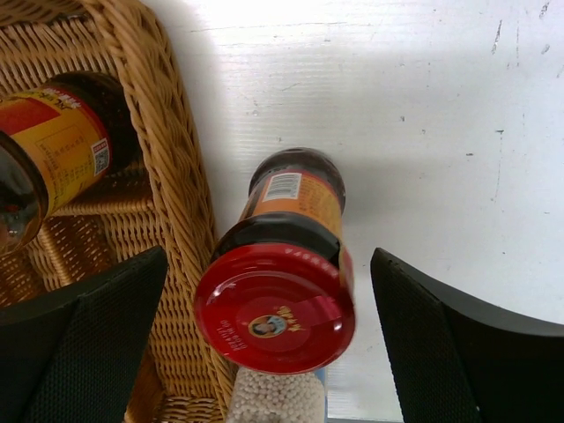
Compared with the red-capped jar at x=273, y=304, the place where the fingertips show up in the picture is higher.
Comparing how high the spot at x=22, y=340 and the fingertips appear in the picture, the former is lower.
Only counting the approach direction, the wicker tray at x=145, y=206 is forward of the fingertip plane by 5.2 centimeters.
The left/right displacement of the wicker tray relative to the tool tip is 7.6 centimeters left.
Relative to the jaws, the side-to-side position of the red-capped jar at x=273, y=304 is 0.3 centimeters right.
